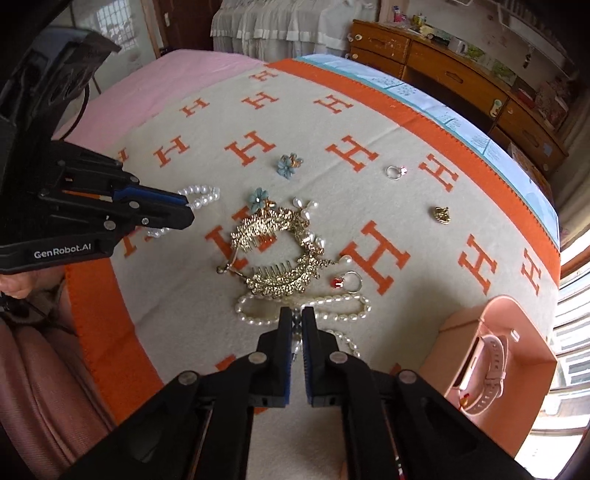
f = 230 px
Camera-wise, point (472, 215) or point (192, 329), which is closer?
A: point (192, 329) B: point (472, 215)
Answer:
A
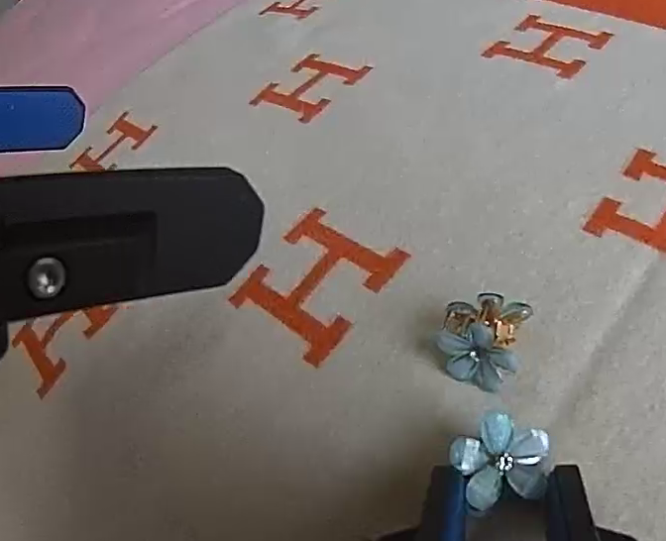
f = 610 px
Camera-wise, point (462, 432) or point (262, 423), which is closer?
A: point (462, 432) B: point (262, 423)
Answer:
A
